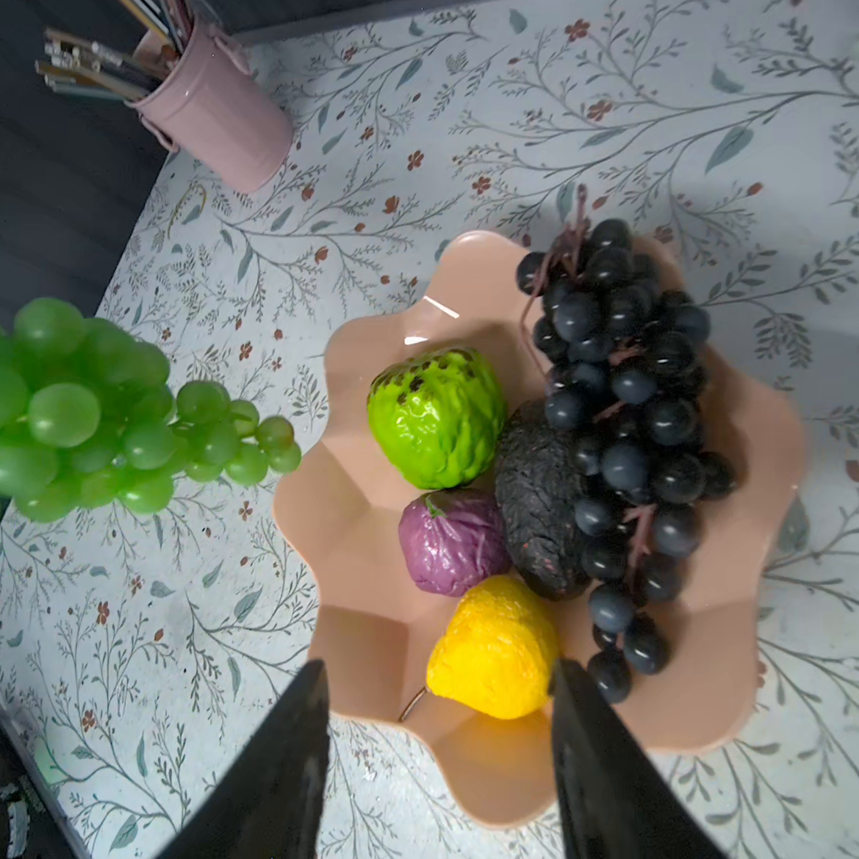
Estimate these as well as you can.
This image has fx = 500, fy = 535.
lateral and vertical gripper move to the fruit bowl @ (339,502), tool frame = left by 65 millimetres, then down by 88 millimetres
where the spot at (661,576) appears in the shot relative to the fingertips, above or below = above
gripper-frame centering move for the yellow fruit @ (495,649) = right by 19 millimetres, then down by 85 millimetres
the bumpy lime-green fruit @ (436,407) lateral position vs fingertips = left by 6 millimetres
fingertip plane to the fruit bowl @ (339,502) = 175 millimetres
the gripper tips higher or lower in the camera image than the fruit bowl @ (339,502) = lower
